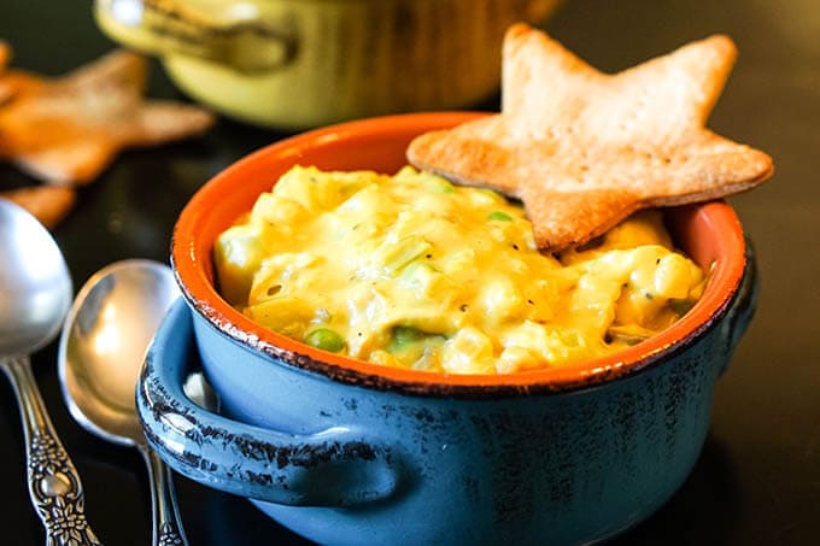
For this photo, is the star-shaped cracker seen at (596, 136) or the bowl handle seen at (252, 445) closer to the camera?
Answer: The bowl handle.
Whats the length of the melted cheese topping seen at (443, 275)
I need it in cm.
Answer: 10.2 cm.
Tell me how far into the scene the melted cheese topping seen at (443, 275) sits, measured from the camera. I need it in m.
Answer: 0.353 m.
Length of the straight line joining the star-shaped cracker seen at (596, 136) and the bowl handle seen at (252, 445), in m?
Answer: 0.121 m.
